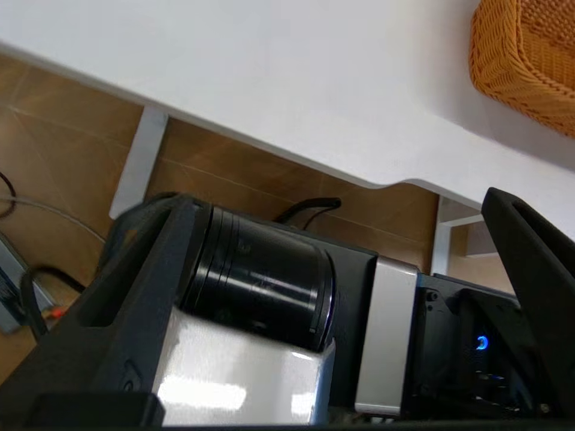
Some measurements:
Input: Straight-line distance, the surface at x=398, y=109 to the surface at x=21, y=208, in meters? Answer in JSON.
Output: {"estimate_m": 0.849}
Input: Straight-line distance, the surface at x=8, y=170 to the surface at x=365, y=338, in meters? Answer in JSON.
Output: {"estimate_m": 0.896}
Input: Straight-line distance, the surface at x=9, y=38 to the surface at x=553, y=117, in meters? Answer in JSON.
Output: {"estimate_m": 0.560}
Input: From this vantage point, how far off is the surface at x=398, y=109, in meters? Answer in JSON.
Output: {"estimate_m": 0.413}
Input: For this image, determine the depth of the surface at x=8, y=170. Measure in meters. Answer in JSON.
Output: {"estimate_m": 0.888}
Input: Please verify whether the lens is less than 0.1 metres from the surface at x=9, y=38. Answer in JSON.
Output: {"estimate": false}
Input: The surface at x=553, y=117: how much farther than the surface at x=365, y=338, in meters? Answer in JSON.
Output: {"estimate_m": 0.115}
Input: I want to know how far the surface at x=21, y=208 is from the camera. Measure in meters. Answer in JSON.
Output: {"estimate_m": 0.882}
